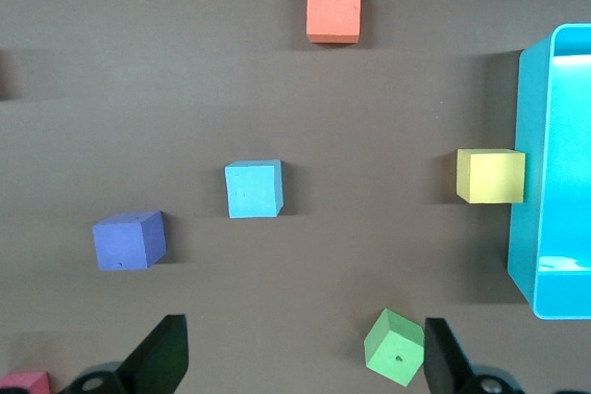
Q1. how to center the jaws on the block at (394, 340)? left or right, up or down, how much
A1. Shift 8.8 cm to the right and 18.2 cm down.

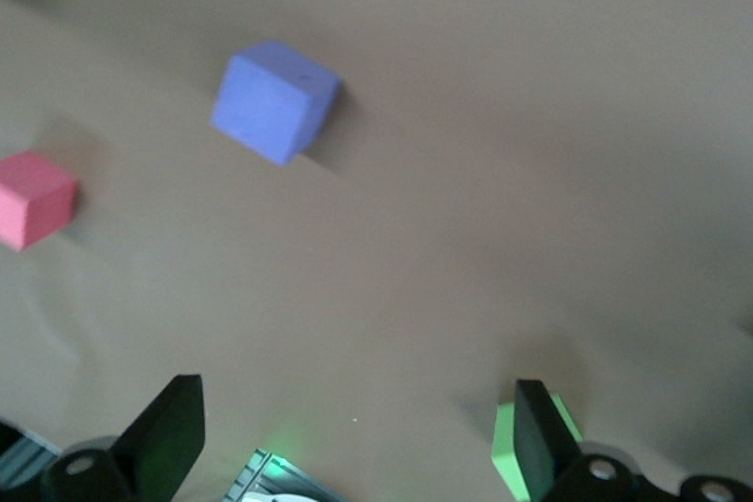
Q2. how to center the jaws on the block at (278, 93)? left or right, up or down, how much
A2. Shift 7.1 cm to the left and 10.8 cm up.

